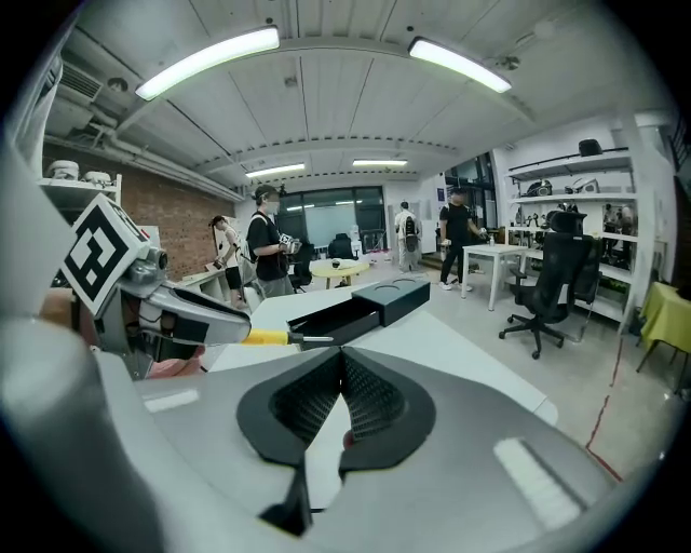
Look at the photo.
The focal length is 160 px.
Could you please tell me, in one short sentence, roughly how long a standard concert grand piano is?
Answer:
A concert grand piano is roughly 2.7 metres long.
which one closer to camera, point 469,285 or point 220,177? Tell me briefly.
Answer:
The closer one is point 469,285.
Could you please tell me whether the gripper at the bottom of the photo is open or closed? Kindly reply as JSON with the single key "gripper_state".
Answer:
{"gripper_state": "closed"}
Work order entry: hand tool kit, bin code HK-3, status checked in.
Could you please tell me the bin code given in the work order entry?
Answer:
Bin code HK-3
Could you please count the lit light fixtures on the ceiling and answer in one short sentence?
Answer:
There are four lit light fixtures on the ceiling.
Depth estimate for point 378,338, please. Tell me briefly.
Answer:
About 1.3 feet.
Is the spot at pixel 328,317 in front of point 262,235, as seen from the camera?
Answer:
Yes.
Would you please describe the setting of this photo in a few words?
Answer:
An indoor workshop or lab
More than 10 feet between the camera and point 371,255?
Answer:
Yes.
